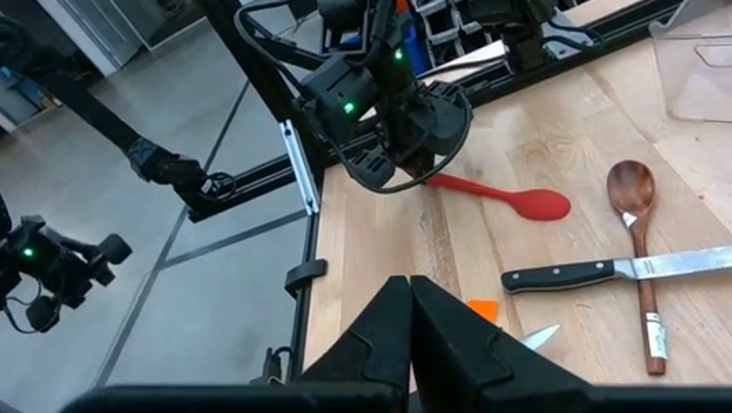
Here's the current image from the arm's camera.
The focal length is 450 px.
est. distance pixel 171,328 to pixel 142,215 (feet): 4.8
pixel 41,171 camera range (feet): 17.1
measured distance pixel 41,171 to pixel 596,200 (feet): 20.5
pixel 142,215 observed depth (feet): 10.7
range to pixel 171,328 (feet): 6.9
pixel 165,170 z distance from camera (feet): 2.6
